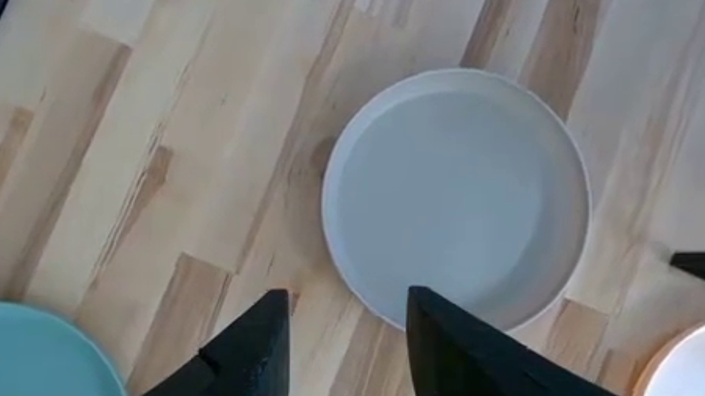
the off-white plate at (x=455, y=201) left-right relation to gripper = Right.
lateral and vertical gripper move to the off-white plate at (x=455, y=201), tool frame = 9.9 centimetres right, then 5.8 centimetres down.
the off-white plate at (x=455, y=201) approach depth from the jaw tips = 25.2 centimetres.
